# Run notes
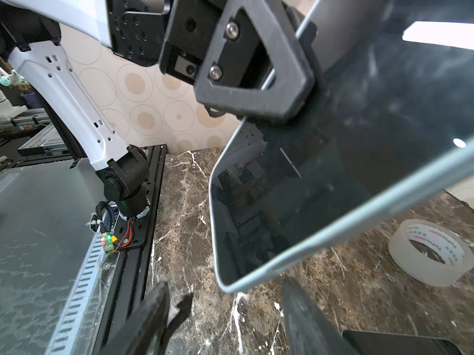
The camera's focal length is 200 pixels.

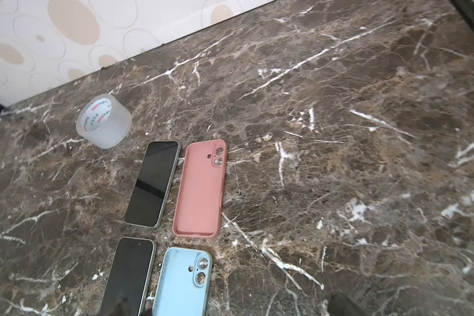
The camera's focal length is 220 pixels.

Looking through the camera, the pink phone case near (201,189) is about 35.1 cm away.
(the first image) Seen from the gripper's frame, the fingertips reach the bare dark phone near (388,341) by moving 22.5 cm right, 22.7 cm down and 8.4 cm forward.
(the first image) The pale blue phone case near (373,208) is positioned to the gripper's right.
